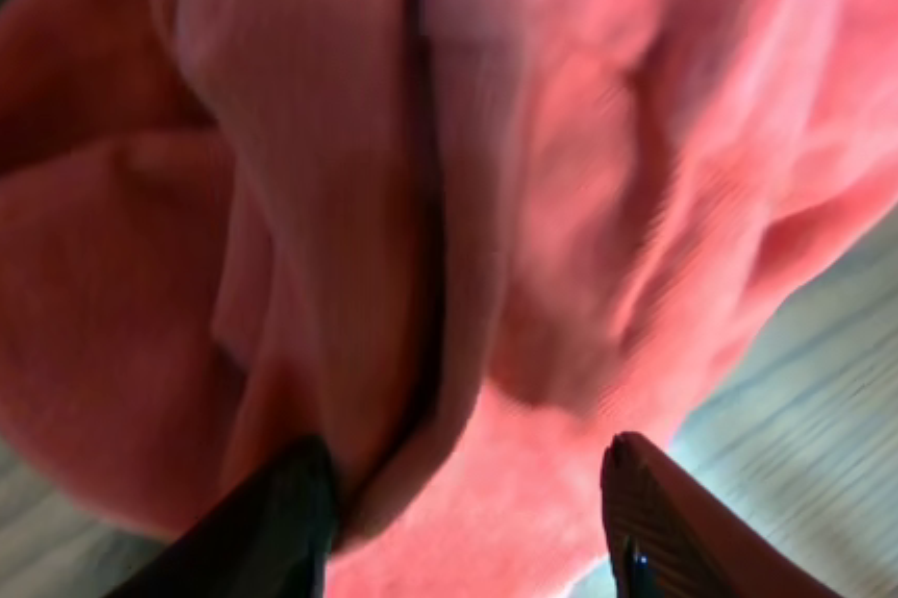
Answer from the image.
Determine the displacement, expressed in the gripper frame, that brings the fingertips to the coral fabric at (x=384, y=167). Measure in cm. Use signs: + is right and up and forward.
[-1.0, 4.2, 0.9]

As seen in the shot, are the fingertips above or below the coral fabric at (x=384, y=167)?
below

